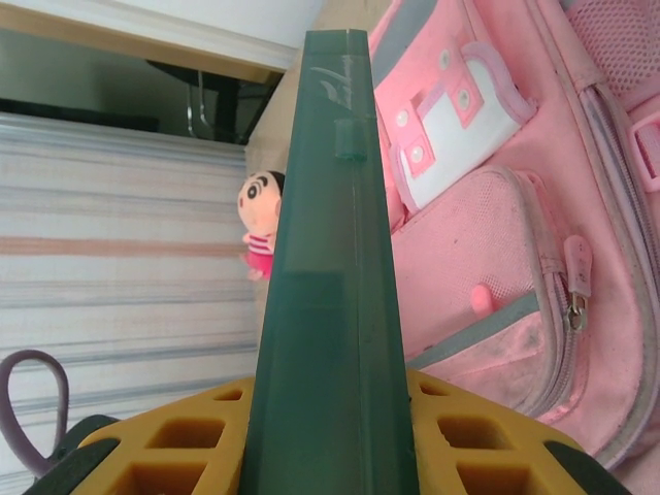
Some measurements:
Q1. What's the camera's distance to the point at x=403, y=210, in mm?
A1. ~324mm

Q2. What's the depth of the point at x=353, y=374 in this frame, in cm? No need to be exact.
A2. ~7cm

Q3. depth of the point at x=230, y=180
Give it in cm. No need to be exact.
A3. ~100cm

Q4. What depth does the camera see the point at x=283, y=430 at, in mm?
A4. ~66mm

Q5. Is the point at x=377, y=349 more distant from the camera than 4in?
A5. No

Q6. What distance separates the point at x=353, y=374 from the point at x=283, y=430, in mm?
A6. ~15mm

